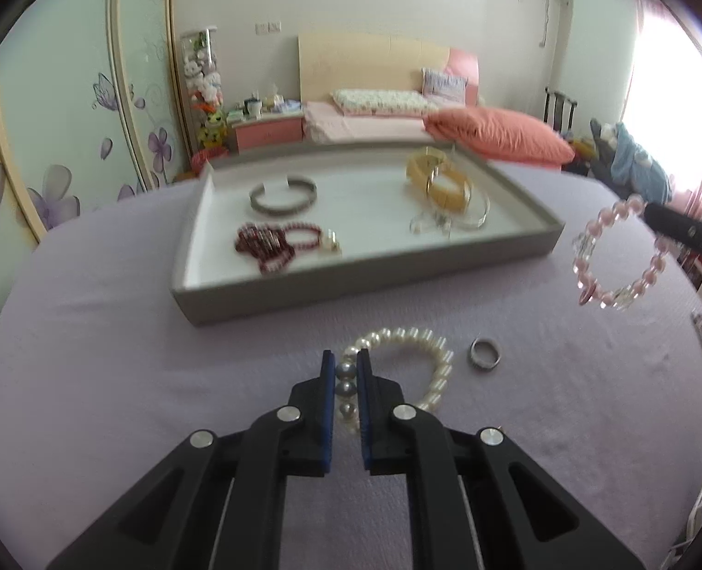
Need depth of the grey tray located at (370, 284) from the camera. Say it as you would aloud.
Eighteen centimetres.

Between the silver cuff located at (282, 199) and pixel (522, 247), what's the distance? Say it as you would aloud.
Twenty-three centimetres.

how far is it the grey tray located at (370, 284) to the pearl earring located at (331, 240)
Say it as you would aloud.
Six centimetres.

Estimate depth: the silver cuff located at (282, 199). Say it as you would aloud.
Twenty-seven centimetres.

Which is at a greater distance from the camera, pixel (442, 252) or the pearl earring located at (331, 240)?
The pearl earring located at (331, 240).

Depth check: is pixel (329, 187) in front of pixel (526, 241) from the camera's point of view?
No.

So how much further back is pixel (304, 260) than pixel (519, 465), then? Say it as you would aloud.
Sixteen centimetres.

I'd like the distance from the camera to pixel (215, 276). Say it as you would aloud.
Nineteen centimetres.

